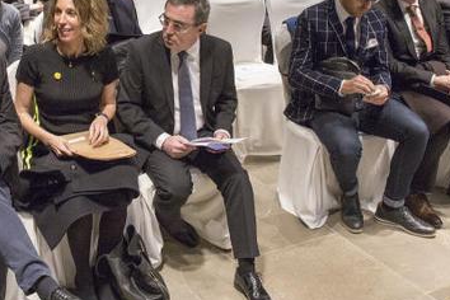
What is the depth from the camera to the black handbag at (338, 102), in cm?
407.4
